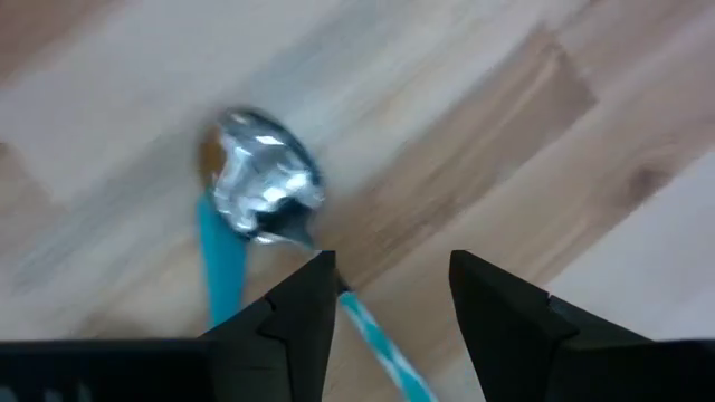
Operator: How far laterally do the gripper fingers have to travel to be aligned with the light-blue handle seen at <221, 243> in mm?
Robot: left 60
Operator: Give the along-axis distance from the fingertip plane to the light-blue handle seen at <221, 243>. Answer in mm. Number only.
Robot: 21
